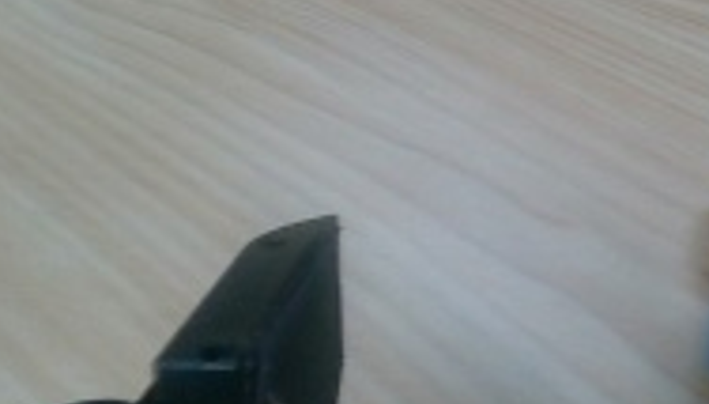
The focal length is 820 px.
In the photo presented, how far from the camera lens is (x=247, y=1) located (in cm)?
25.7

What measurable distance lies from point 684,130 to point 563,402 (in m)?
0.080

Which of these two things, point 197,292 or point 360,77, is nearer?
point 197,292

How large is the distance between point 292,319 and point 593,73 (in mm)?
160

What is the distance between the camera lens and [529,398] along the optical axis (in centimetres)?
17.0

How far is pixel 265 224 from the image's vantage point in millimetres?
208

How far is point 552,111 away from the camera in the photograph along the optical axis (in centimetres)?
21.3

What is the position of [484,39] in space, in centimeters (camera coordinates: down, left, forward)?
(-4.6, -3.7, 23.2)

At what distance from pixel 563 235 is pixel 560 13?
0.248 ft

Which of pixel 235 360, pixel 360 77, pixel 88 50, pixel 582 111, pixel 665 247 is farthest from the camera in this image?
pixel 88 50

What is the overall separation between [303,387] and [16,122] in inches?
7.34

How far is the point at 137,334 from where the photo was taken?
0.198 meters

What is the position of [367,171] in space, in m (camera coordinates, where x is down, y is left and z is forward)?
(-0.007, -0.004, 0.212)

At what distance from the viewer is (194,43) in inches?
9.88

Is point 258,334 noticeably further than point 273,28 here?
No

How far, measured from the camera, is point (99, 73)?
0.820 ft

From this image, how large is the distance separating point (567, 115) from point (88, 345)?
0.130 meters

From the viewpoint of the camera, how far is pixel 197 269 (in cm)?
20.5

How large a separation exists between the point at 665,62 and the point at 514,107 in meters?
0.044

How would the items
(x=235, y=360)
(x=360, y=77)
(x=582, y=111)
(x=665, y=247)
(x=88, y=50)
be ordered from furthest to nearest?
(x=88, y=50)
(x=360, y=77)
(x=582, y=111)
(x=665, y=247)
(x=235, y=360)

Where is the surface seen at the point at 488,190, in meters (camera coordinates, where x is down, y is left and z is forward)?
(-0.003, -0.034, 0.202)

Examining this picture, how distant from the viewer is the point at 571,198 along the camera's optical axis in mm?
196

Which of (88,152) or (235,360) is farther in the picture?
(88,152)
